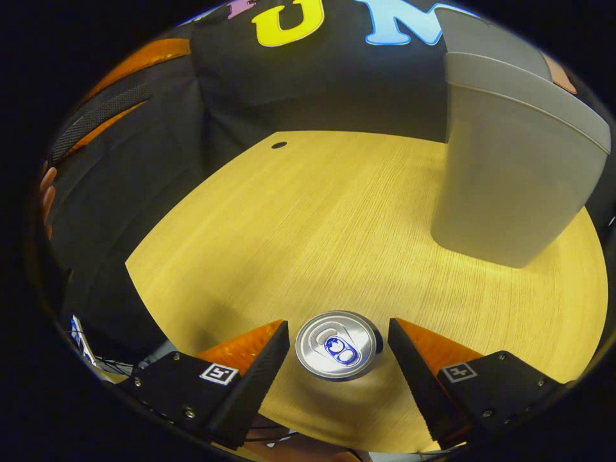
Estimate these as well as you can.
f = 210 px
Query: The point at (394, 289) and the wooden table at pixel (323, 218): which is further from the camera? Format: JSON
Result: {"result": "wooden table at pixel (323, 218)"}
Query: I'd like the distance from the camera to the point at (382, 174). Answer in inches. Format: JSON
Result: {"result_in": 15.0}
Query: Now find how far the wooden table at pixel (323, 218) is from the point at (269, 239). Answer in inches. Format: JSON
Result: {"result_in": 3.7}
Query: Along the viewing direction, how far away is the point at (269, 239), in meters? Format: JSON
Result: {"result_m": 0.324}
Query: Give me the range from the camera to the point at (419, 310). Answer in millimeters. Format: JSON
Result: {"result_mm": 190}
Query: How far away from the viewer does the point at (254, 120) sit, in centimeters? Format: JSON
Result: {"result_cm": 66.9}
